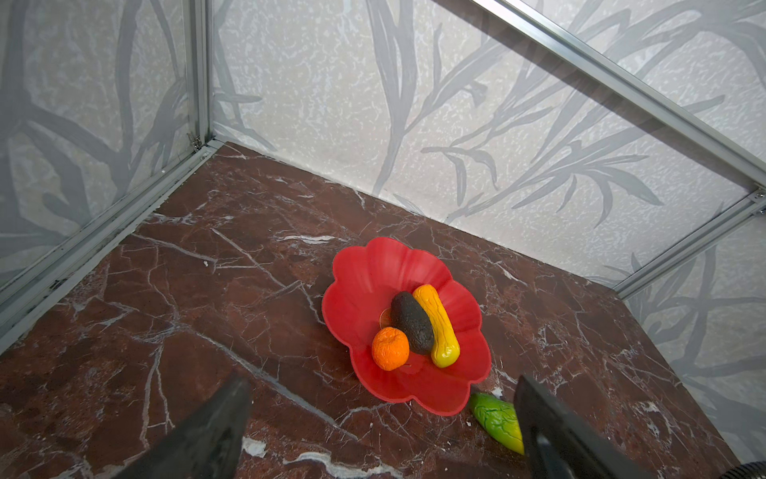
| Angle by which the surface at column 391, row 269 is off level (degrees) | 42° |
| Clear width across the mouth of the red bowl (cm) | 23.3cm |
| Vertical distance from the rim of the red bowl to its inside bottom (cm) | 4.8cm |
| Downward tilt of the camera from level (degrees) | 38° |
